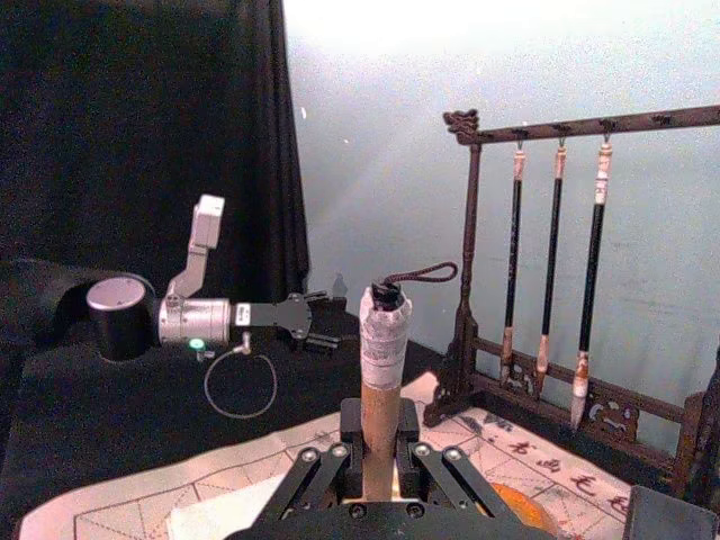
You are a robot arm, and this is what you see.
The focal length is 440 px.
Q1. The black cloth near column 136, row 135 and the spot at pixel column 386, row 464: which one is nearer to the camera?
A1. the spot at pixel column 386, row 464

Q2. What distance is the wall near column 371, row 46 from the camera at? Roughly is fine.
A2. 0.82 m

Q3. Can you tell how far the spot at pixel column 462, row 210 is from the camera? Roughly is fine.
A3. 0.69 m

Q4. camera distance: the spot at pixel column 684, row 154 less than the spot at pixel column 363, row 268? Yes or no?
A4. yes

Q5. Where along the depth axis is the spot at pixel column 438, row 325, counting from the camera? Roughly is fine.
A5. 0.77 m

